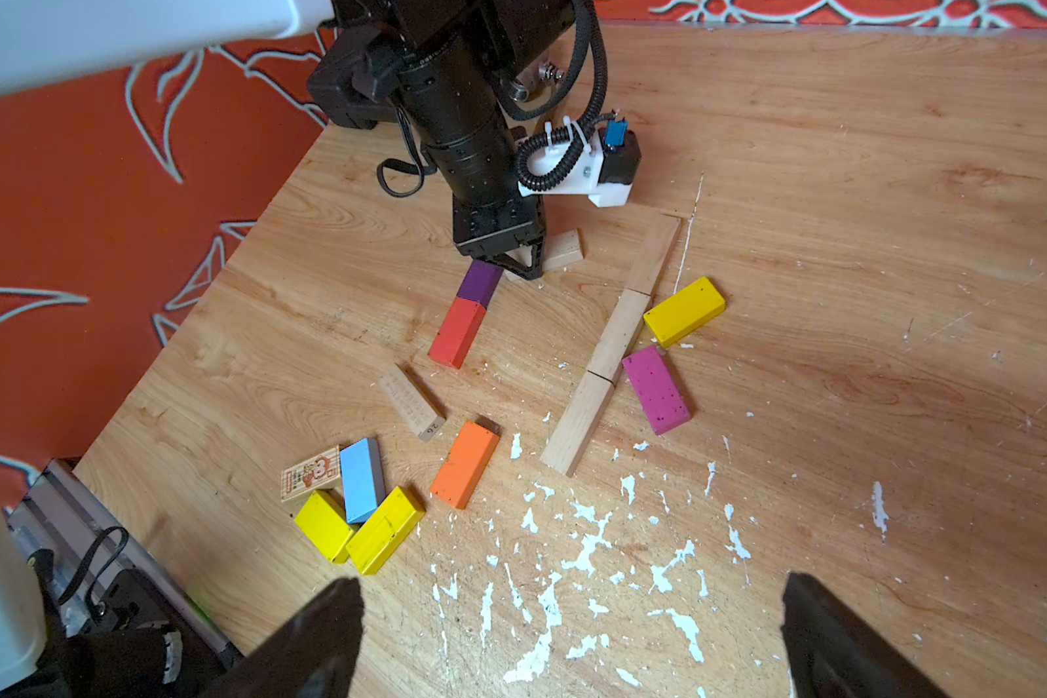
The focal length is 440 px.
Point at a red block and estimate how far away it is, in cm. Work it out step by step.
Pixel: (462, 322)
Edge pixels: (442, 364), (472, 301)
Apparent span = sqrt((472 - 442)**2 + (364 - 301)**2) = 70 px
Real span ~ 6.1 cm
Distance from the camera = focal length * real span / apparent span = 440 * 6.1 / 70 = 38.3 cm
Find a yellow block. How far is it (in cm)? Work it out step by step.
Pixel: (698, 303)
Edge pixels: (653, 332), (717, 291)
Apparent span = sqrt((717 - 653)**2 + (332 - 291)**2) = 76 px
Real span ~ 6.1 cm
Distance from the camera = focal length * real span / apparent span = 440 * 6.1 / 76 = 35.3 cm
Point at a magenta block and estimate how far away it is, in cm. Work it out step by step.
Pixel: (663, 404)
Edge pixels: (637, 352), (674, 427)
Apparent span = sqrt((674 - 637)**2 + (427 - 352)**2) = 84 px
Real span ~ 6.2 cm
Distance from the camera = focal length * real span / apparent span = 440 * 6.2 / 84 = 32.5 cm
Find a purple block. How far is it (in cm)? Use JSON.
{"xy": [479, 281], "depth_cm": 42.5}
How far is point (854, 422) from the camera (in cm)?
30.3
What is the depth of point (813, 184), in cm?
38.5
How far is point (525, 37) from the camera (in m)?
0.289
